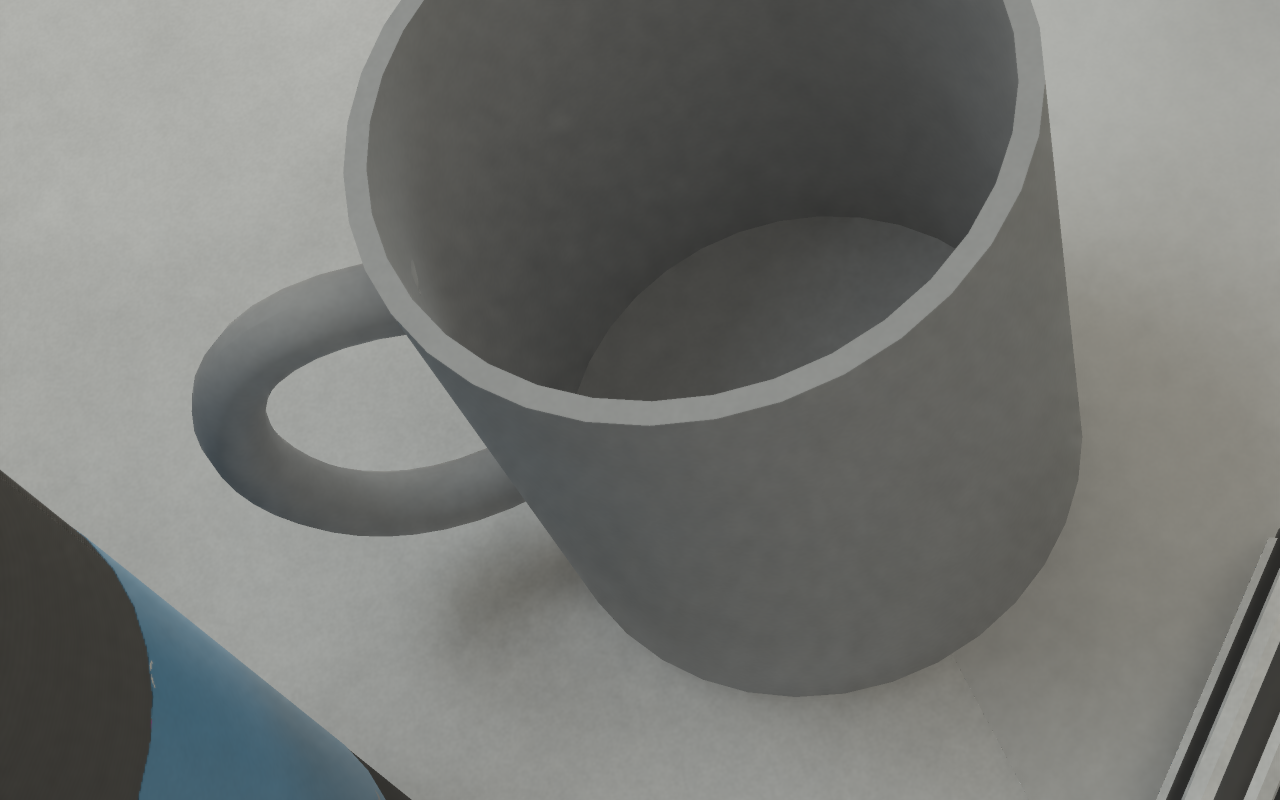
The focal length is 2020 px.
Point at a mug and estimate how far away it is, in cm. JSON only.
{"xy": [706, 274], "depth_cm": 33.8}
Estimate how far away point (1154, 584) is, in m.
0.300
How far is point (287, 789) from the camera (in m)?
0.231
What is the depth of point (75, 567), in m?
0.194
